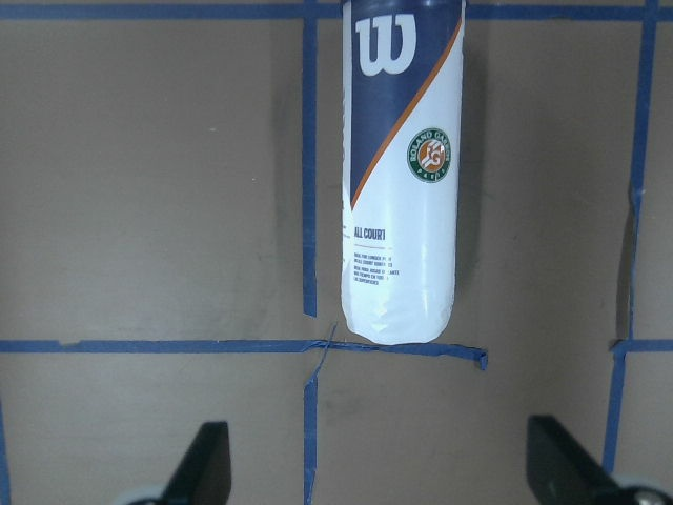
[request] does the spot at <491, 460> sit further than 70 centimeters away from the lens
[reply] no
[request] How far do you reckon the spot at <525, 262> is from the spot at <495, 178> in cm? Use a full sentence.
[reply] The real-world distance between the spot at <525, 262> and the spot at <495, 178> is approximately 6.6 centimeters.
[request] Estimate depth: the spot at <122, 157>. (Unit: cm) Use a full sentence.
[reply] The depth of the spot at <122, 157> is 34.6 centimeters.
[request] Find the real distance, not the image one, between the spot at <621, 121> and the spot at <603, 156>. (Unit: cm) Use a full sentence.
[reply] Measured in 3D, the distance from the spot at <621, 121> to the spot at <603, 156> is 2.7 centimeters.
[request] What distance separates the spot at <189, 26> from the spot at <122, 157> in cm? Use a full sentence.
[reply] The spot at <189, 26> and the spot at <122, 157> are 10.2 centimeters apart.
[request] How far back from the lens is the spot at <621, 121> in cm? Use a full sentence.
[reply] The spot at <621, 121> has a depth from the camera of 34.4 centimeters.
